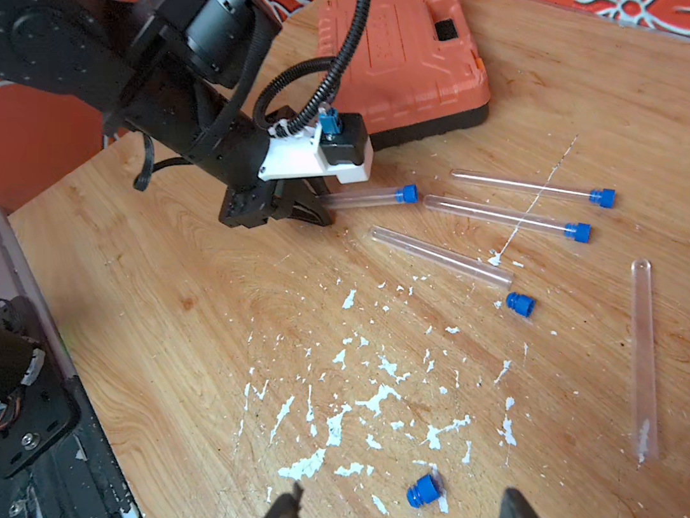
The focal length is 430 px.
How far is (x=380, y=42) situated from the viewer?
21.07 inches

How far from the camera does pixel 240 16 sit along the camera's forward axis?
310mm

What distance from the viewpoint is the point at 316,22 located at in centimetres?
73.4

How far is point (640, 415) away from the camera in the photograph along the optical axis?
0.897 feet

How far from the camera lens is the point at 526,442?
0.955 feet

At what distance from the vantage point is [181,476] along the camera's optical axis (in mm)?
363

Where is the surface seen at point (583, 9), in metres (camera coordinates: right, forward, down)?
(0.335, 0.565, -0.324)

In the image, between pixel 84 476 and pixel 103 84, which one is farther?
pixel 84 476

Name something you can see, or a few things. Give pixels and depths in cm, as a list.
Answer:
- loose stopper [519, 303]: 33.7 cm
- bare tube [643, 361]: 29.1 cm

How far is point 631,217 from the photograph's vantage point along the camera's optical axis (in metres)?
0.362

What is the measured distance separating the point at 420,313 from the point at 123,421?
0.924ft

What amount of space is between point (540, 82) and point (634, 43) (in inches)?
5.09

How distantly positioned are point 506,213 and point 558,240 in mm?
57

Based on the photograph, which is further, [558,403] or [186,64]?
[186,64]

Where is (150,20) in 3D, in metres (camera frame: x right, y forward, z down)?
(-0.119, 0.290, -0.139)

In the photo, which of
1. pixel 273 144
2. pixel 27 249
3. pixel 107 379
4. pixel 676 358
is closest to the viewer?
pixel 676 358

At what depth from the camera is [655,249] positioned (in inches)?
13.30

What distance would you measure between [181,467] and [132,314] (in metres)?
0.178
